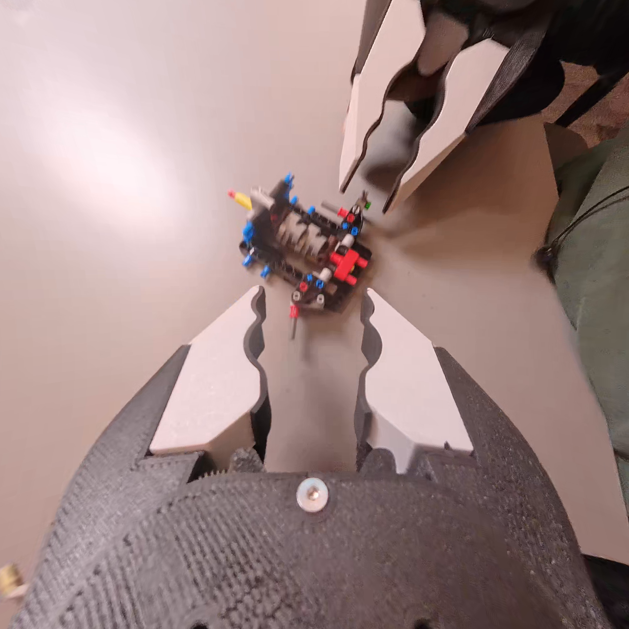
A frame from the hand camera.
Q: What depth would a depth sensor at the camera report for pixel [336, 363] in cm? Roughly is fine. Say it as you would aloud.
A: Nineteen centimetres
Q: Report the depth value at pixel [362, 124]. Measure in cm. Roughly is fine. Say it as you would aloud.
A: Seventeen centimetres
Q: Pixel [91, 422] and pixel [483, 151]: which one is nearer to the camera?
A: Pixel [91, 422]
Q: Looking at this photo, what's the depth of pixel [354, 453] in cm? Roughly is fine. Say it as you would aloud.
A: Eighteen centimetres
Q: What's the as-the-crow-flies distance from pixel [336, 363] to pixel [27, 389] in cm? Roughly is fine. Say it as you would aloud.
A: Twenty centimetres
